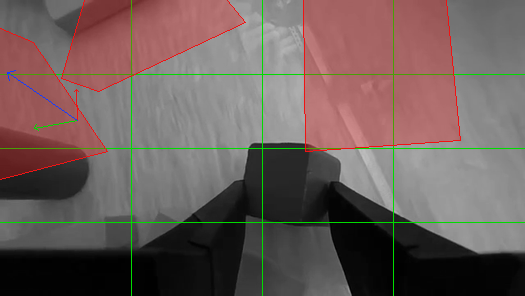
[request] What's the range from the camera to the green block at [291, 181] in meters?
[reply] 0.094
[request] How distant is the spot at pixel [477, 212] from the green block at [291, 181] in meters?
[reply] 0.091
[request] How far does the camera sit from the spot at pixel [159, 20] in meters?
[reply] 0.149
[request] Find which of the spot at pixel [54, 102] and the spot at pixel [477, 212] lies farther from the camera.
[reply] spot at pixel [54, 102]
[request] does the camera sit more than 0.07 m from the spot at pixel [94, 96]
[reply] Yes
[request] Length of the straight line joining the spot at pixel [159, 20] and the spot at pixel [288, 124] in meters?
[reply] 0.094
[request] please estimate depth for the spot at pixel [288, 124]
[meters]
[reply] 0.133
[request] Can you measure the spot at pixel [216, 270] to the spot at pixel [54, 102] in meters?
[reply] 0.145
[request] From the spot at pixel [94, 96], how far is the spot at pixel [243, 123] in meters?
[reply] 0.085
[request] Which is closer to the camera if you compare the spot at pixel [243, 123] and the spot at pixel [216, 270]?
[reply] spot at pixel [216, 270]
